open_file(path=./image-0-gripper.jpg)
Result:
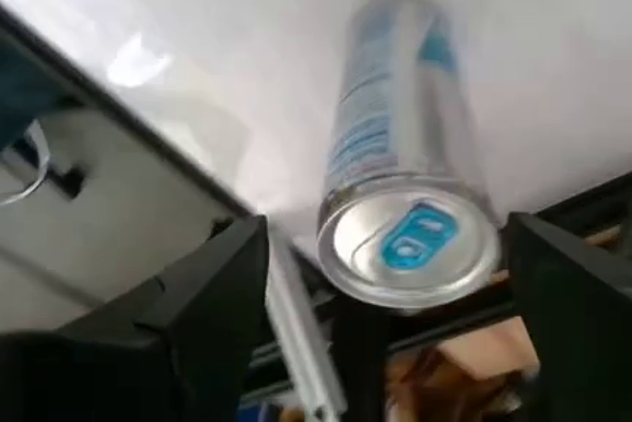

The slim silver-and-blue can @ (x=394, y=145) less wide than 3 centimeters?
No
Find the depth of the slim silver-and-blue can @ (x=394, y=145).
13.9 centimeters
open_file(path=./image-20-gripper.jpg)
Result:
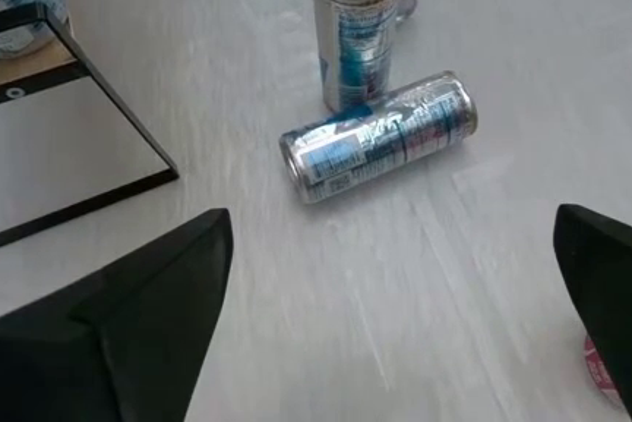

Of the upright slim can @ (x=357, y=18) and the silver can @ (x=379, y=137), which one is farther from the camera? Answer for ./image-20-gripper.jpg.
The silver can
